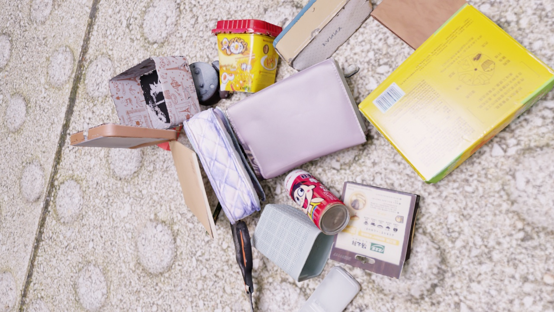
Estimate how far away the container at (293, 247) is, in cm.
66.5
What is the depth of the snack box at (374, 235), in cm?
61.7
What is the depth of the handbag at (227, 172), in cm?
68.3
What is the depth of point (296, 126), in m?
0.615
